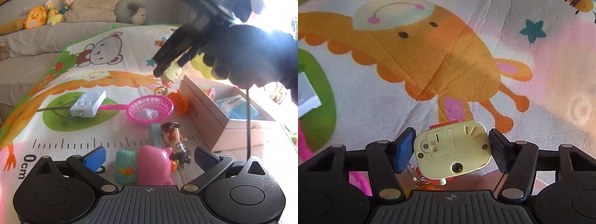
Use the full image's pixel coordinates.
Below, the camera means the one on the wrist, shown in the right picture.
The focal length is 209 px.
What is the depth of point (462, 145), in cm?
12.0
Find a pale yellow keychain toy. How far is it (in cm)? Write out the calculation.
Position in the image: (452, 153)
Edges: (416, 160), (489, 142)
Apparent size = √((489 − 416)² + (160 − 142)²) = 75 px
True size ≈ 4.5 cm
Depth = focal length × true size ÷ apparent size = 209 × 4.5 ÷ 75 = 12.5 cm
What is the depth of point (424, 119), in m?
0.226
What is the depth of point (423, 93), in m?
0.243
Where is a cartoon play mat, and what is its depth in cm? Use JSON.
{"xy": [421, 50], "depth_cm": 28.1}
